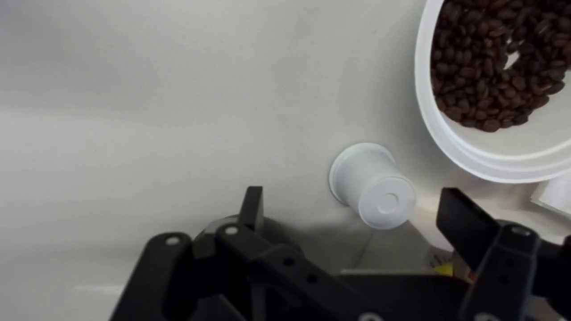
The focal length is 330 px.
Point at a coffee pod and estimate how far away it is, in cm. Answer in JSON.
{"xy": [374, 186], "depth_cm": 19.0}
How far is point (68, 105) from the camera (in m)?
0.199
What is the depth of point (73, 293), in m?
0.252
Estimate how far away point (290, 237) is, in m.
0.252
